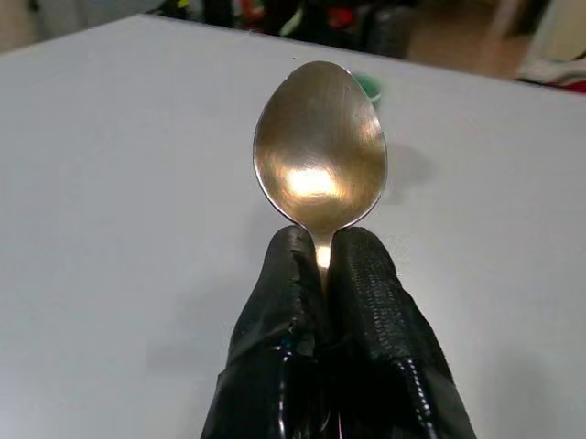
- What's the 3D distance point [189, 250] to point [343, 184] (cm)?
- 20 centimeters
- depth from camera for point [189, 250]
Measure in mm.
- 291 millimeters
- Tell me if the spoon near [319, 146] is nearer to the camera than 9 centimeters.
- no
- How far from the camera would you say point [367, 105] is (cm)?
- 13 centimeters
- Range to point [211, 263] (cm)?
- 28 centimeters
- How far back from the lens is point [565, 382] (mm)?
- 221 millimeters
